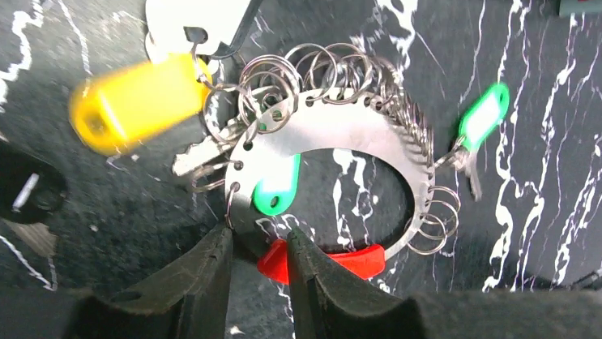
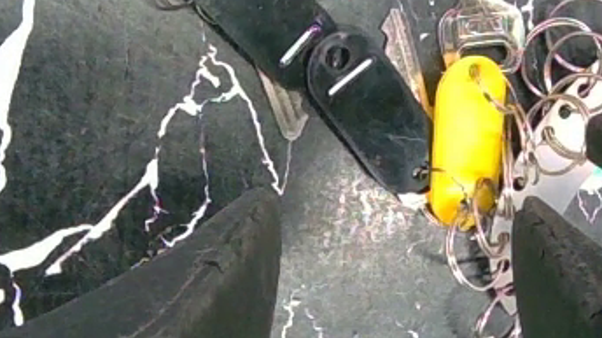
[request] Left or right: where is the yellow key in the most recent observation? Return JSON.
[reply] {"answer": "right"}
